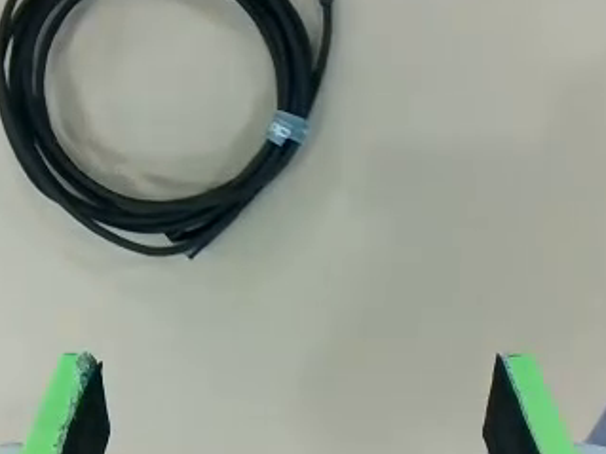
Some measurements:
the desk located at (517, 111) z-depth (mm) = 320
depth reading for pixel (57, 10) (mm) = 300
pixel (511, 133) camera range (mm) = 321
